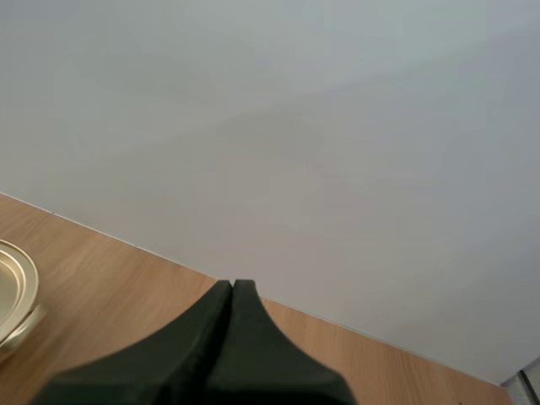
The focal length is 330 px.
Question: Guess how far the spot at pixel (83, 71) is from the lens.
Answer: 37.6 centimetres

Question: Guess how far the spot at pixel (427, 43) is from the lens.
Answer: 30.0 centimetres

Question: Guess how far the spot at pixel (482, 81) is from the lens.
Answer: 30.7 centimetres

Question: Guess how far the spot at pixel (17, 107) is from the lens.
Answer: 41.8 centimetres

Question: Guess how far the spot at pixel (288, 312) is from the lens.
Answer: 49.3 centimetres

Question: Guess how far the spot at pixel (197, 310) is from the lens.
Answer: 8.9 centimetres

